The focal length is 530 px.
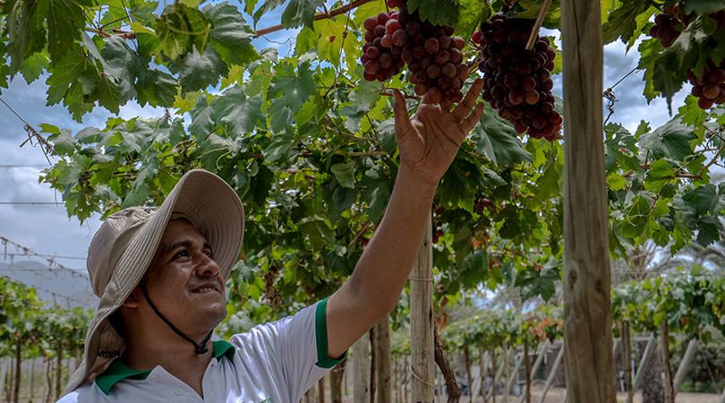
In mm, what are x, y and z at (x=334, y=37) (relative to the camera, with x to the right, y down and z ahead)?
(-94, -545, 1753)

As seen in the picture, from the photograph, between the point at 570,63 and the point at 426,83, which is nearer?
the point at 570,63

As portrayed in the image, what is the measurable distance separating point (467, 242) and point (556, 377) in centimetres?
2769

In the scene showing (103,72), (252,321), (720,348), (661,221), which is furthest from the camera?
(720,348)

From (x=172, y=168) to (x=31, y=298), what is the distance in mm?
9900

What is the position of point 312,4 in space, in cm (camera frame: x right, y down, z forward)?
(-12, -46, 123)

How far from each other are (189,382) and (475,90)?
1.24 m

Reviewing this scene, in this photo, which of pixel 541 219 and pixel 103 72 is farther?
pixel 541 219

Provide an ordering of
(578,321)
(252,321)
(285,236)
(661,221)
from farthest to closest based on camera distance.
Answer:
(252,321), (285,236), (661,221), (578,321)

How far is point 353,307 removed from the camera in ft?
5.63

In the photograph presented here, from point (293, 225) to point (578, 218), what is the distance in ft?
11.2

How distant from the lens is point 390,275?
1654mm

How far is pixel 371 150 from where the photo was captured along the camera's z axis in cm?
263

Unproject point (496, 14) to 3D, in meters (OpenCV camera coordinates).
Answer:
(0.32, -0.45, 1.28)

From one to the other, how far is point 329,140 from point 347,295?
1384 millimetres

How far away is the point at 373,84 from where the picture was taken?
199 centimetres

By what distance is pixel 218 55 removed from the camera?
1812 millimetres

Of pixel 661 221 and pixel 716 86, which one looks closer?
pixel 716 86

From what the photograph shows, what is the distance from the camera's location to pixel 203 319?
5.37 feet

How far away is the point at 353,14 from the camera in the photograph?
1.72 meters

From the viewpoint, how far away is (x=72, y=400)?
4.91ft

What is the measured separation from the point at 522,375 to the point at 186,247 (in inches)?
1412

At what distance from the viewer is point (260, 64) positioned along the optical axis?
8.02 feet
